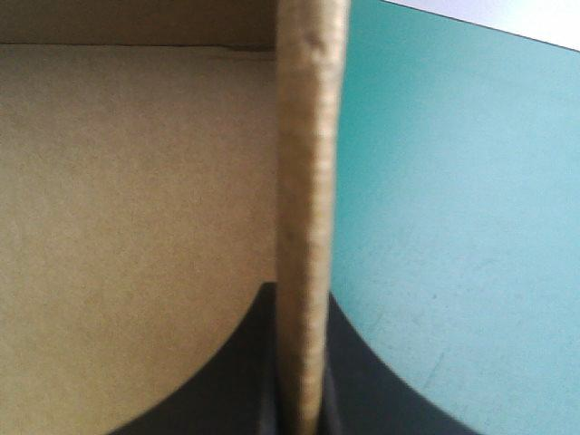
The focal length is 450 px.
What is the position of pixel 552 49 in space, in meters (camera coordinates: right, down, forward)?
(0.227, -0.127, 0.390)

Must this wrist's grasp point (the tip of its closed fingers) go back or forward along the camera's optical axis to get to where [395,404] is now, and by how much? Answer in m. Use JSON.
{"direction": "back", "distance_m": 0.055}

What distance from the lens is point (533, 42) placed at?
39.5 centimetres

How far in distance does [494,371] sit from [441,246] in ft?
0.287

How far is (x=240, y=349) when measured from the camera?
0.276ft

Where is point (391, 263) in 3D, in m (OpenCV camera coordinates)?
(0.076, 0.049, 0.331)

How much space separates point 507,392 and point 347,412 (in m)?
0.274

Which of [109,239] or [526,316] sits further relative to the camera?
[526,316]

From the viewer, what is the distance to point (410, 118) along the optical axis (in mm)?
380

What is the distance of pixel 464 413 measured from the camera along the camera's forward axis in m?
0.285

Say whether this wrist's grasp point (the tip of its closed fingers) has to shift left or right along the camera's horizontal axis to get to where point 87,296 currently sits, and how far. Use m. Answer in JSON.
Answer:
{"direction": "left", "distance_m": 0.083}

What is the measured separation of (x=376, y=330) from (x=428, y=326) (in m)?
0.035

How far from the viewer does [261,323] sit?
9.4 cm

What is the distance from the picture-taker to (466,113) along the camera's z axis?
14.77 inches

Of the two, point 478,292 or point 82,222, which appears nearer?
point 82,222

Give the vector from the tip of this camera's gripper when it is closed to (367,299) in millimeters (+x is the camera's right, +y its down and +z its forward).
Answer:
(55, 42, 201)

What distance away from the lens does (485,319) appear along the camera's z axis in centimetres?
30.6

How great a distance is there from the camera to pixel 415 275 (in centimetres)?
32.6

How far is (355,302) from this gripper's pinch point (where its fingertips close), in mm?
211

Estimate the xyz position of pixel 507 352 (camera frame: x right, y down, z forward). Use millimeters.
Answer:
(143, 103, 296)

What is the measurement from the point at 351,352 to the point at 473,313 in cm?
25.8

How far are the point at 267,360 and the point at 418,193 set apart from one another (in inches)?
11.49

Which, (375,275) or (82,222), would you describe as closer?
(82,222)

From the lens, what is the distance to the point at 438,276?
0.322 m

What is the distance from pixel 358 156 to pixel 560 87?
176mm
